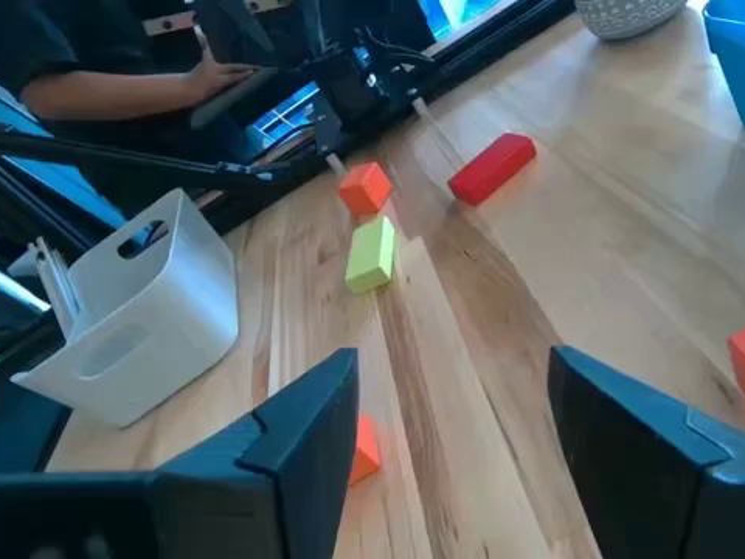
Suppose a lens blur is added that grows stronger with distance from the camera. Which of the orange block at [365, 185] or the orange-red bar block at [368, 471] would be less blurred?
The orange-red bar block
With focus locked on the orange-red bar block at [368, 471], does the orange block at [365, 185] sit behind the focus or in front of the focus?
Behind the focus
